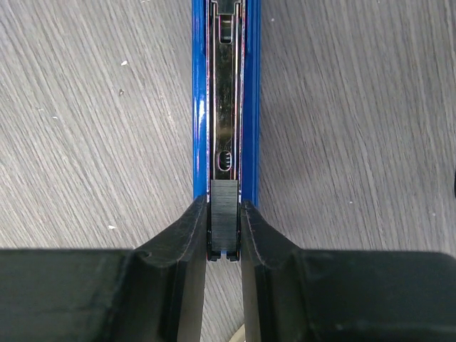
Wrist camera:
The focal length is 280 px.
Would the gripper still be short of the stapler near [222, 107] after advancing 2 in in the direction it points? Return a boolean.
False

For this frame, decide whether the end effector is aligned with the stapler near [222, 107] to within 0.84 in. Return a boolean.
False

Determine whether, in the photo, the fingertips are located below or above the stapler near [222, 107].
Below

